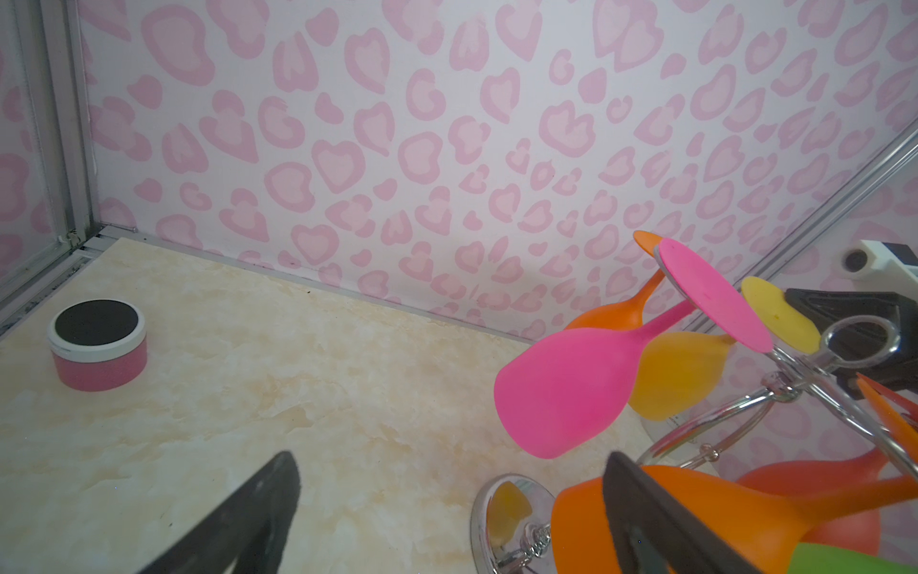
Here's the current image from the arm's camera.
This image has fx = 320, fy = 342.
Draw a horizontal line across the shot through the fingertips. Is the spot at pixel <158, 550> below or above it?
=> The spot at pixel <158, 550> appears below the fingertips in the shot.
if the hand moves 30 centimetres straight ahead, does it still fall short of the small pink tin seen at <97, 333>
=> Nope.
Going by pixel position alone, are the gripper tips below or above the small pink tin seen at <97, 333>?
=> In the picture, the gripper tips are below the small pink tin seen at <97, 333>.
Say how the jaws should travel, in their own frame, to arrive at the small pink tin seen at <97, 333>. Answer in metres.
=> Shift 0.309 metres to the left, 0.075 metres down and 0.181 metres forward.
